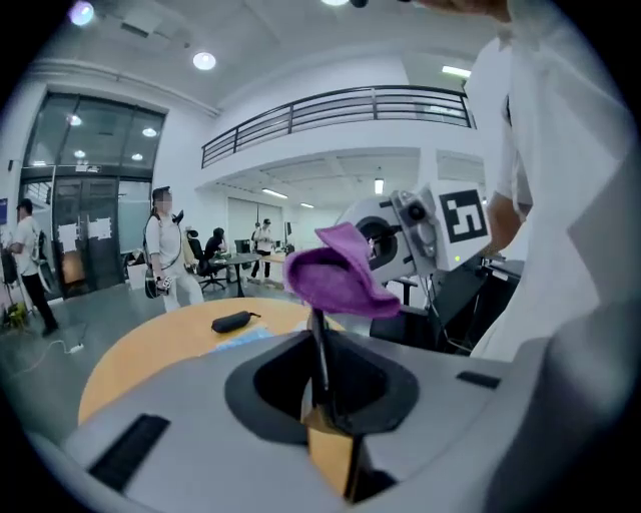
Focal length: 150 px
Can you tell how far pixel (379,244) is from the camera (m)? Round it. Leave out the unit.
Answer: 0.2
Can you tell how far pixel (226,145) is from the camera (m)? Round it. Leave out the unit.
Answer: 2.8
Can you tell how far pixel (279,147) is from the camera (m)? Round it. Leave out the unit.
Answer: 2.3
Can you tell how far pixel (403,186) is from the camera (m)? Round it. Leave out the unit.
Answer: 3.5
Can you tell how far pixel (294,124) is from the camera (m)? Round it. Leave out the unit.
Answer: 2.2
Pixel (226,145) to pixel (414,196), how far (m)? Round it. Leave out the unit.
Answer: 4.4
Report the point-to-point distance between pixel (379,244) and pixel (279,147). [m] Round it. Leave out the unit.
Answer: 2.9
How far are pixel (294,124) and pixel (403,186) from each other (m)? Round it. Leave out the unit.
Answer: 3.0
